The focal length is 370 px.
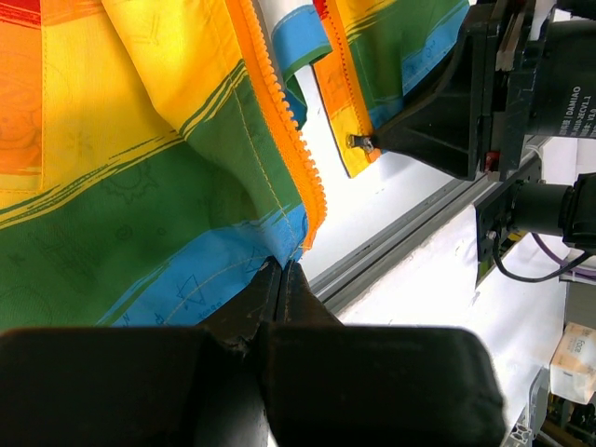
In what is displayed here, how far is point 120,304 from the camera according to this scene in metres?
0.164

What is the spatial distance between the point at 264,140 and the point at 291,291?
5.9 cm

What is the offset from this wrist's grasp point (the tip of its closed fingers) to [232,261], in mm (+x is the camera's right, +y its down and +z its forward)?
(-25, -1, 21)

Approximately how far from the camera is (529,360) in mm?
681

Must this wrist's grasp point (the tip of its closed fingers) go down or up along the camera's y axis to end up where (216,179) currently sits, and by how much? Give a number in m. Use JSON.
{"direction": "up", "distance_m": 0.039}

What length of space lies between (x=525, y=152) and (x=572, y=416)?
4723 millimetres

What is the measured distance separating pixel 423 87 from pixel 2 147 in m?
0.240

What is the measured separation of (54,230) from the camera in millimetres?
143

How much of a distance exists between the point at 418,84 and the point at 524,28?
10.2cm

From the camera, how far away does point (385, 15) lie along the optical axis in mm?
250

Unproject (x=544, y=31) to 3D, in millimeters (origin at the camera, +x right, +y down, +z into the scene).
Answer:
(110, -87, 161)

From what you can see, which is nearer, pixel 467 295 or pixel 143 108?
pixel 143 108

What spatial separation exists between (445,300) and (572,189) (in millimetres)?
196

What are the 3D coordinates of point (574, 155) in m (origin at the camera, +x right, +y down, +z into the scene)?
(0.487, -0.127, 0.638)

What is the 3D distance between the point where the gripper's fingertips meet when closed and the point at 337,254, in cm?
13.1

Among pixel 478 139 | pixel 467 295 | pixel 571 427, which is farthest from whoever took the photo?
pixel 571 427

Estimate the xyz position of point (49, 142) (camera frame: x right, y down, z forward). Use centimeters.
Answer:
(-9.6, -3.2, 13.9)

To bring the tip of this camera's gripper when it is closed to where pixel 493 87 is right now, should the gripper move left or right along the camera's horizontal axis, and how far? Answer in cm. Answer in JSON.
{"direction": "right", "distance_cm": 10.3}

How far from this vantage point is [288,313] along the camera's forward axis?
0.088 metres

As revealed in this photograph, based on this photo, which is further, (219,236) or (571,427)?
(571,427)

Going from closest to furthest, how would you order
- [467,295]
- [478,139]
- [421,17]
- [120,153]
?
[120,153]
[478,139]
[421,17]
[467,295]

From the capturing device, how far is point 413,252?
339mm

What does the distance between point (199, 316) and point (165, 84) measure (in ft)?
0.344

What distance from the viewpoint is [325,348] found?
3.2cm

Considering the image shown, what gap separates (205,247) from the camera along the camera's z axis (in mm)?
178

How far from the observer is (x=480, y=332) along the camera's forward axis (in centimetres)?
49.5

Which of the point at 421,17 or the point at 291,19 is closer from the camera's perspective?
the point at 291,19
